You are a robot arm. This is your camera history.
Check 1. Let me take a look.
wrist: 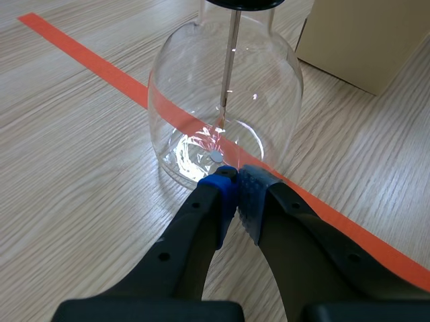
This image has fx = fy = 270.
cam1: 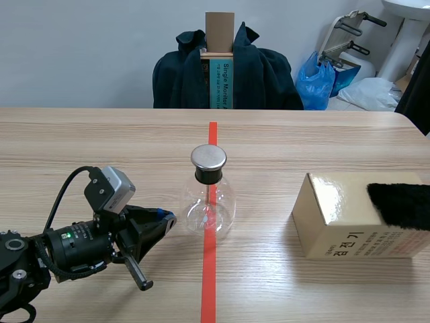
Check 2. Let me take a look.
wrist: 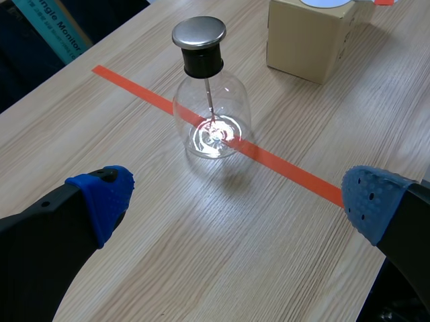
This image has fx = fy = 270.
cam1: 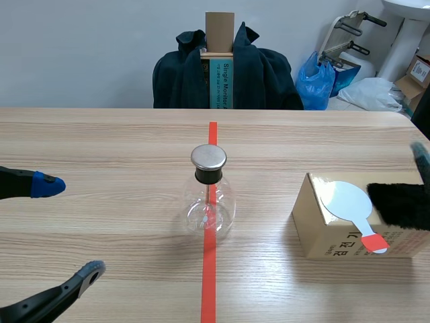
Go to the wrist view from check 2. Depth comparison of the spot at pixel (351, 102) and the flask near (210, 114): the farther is the spot at pixel (351, 102).
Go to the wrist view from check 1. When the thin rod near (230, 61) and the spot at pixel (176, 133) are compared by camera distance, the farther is the spot at pixel (176, 133).
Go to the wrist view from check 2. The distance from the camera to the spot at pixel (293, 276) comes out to 26cm.
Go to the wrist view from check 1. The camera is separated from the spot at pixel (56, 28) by 29cm.
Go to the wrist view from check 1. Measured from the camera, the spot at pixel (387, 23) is 22cm away.
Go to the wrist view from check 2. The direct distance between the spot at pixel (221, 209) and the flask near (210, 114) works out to 11cm.
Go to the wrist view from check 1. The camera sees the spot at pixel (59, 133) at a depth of 21cm.
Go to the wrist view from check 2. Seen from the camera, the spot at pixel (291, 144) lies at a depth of 34cm.
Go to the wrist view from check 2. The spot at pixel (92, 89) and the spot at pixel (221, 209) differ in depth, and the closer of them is the spot at pixel (221, 209).
